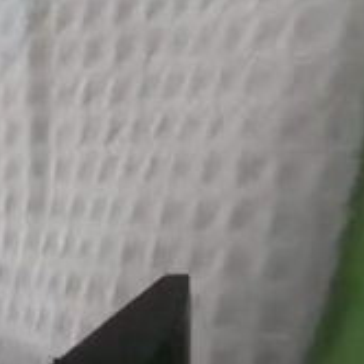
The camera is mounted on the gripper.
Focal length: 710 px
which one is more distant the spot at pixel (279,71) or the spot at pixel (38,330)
The spot at pixel (38,330)

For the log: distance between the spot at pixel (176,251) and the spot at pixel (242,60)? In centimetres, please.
About 3.7 cm

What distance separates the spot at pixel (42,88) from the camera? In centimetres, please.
About 14.5 cm

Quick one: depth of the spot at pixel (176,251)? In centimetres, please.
About 13.1 cm

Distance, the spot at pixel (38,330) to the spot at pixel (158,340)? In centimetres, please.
About 7.5 cm

